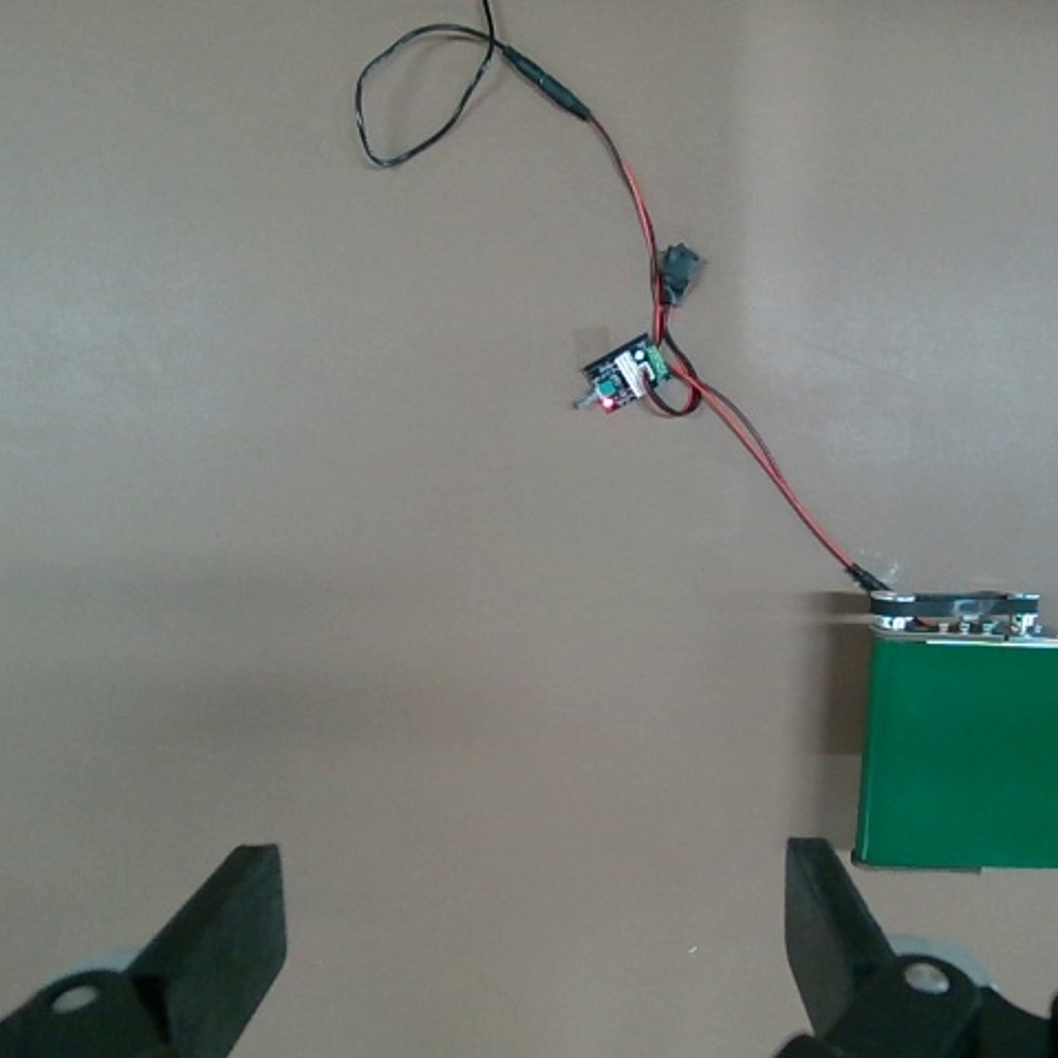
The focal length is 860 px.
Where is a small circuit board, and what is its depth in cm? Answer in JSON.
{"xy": [633, 369], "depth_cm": 56.7}
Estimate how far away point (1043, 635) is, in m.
0.565
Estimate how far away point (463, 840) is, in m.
0.611
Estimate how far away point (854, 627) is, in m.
0.603
